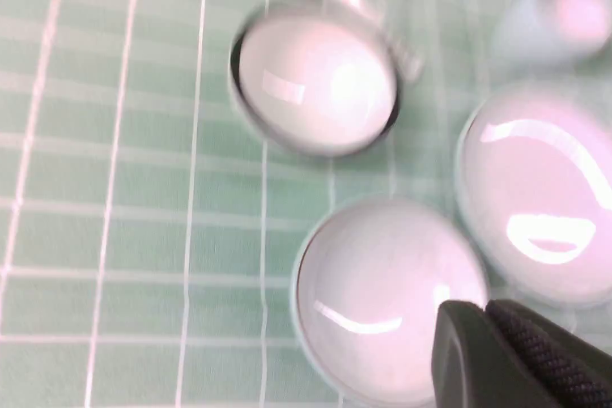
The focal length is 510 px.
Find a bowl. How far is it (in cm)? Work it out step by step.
Position in the image: (386, 295)
Opposite edges: (333, 388), (429, 208)
Apparent size = √((429 - 333)² + (388 - 208)²) = 204 px
Real size ≈ 13.8 cm
Depth = focal length · real size / apparent size = 510 · 13.8 / 204 = 34.5 cm
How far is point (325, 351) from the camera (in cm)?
31.2
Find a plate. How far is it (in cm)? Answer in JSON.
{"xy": [551, 193], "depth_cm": 38.1}
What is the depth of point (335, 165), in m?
0.338
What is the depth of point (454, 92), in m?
0.382
